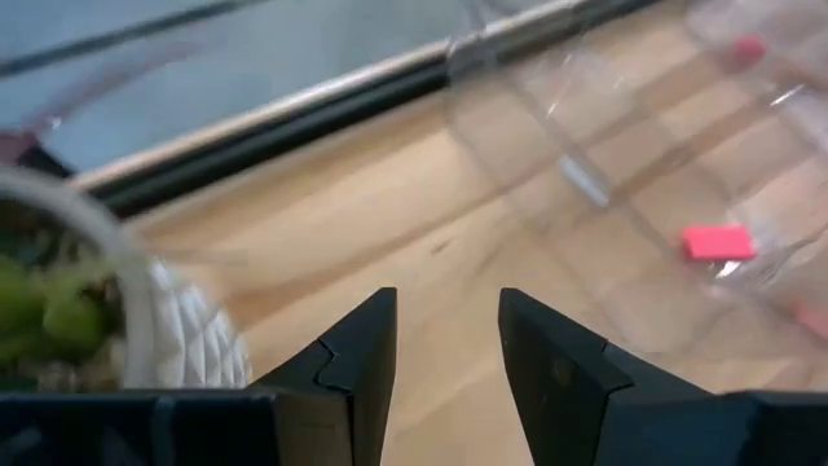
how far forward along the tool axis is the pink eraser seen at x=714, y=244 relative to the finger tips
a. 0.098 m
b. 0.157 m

b. 0.157 m

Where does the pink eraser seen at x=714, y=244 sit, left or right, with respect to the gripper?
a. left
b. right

b. right

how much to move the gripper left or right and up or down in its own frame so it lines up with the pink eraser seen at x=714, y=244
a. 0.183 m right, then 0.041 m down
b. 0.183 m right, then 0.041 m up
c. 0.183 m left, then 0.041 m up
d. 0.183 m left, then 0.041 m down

a. 0.183 m right, then 0.041 m down

